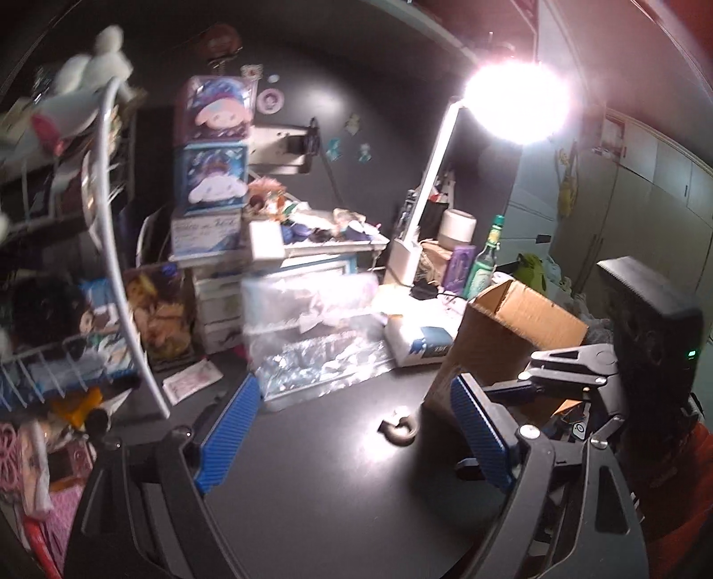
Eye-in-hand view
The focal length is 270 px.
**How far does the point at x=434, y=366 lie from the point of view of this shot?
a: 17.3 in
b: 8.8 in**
a

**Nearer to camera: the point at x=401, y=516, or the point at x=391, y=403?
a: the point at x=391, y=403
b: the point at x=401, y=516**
b

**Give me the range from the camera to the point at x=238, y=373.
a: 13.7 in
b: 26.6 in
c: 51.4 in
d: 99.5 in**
a

